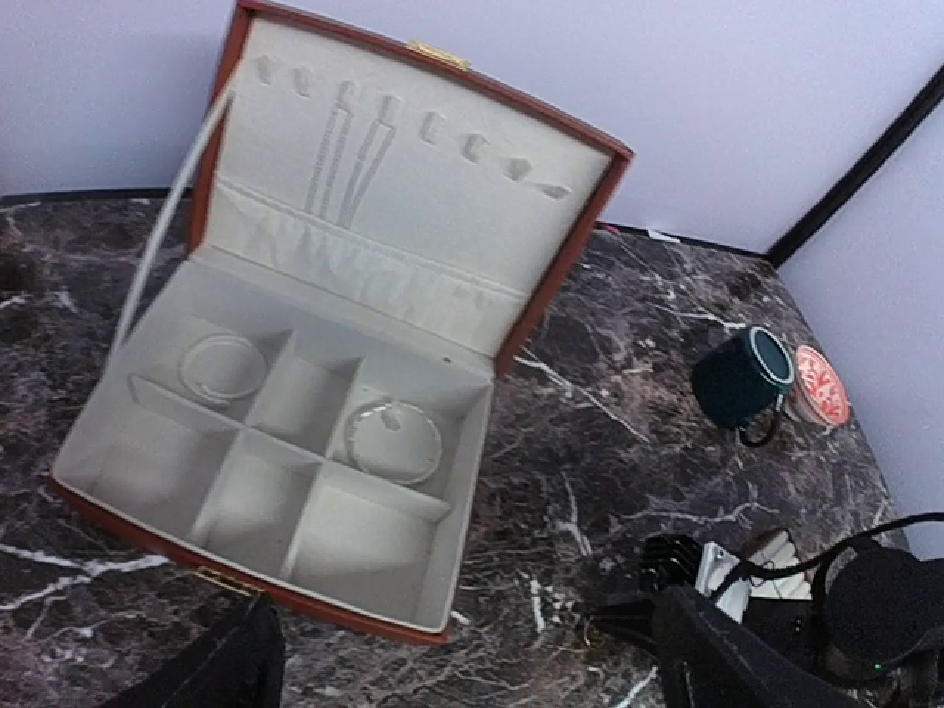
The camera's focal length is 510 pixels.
**Question:** How far is the cream-padded tray at (211, 435) in front of your fingers, counting only the gripper's forward direction, in centimeters? A rough figure will do. Leave out the unit.
**Answer:** 19

**Question:** Determine the left-right offset of the cream-padded tray at (211, 435) from the fingertips. Report lengths in centimeters. A rough figure will do. Leave out the unit. Count right as positive.
**Answer:** -16

